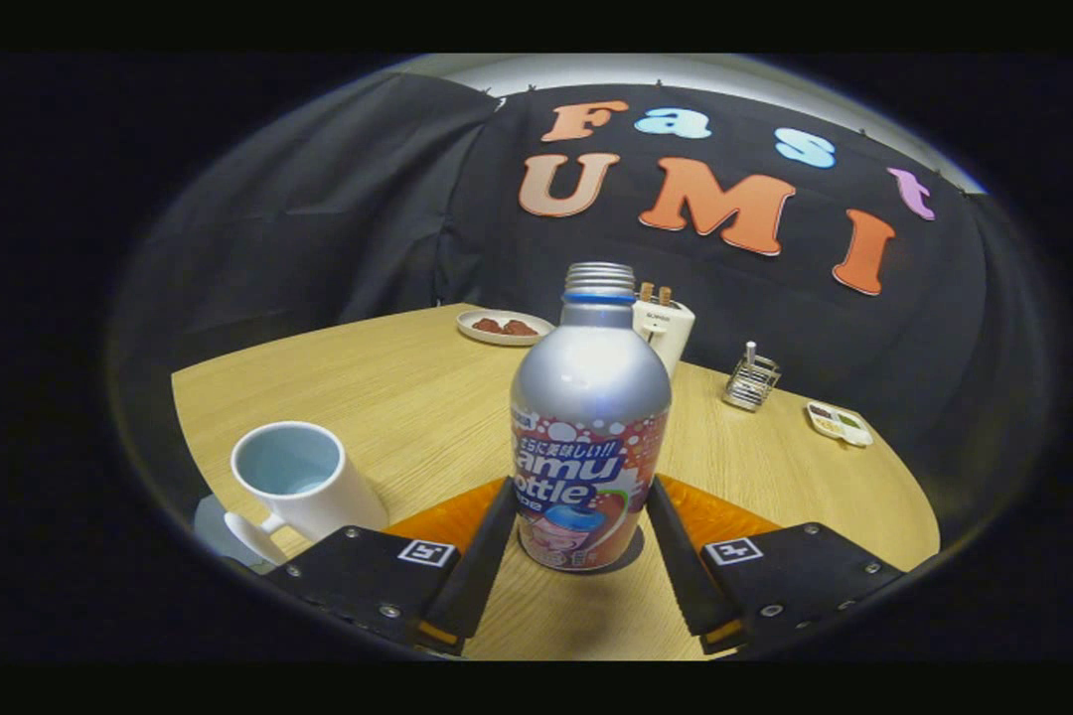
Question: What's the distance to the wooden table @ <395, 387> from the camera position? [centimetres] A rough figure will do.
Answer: Approx. 37cm

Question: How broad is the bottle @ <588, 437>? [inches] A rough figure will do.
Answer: Approx. 2in

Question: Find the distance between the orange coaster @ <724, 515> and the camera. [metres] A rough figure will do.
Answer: Approx. 0.10m

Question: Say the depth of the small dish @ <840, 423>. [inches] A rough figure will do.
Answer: Approx. 17in

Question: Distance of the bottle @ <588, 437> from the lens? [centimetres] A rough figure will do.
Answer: Approx. 11cm

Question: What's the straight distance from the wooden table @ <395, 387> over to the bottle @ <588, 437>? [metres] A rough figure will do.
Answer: Approx. 0.35m

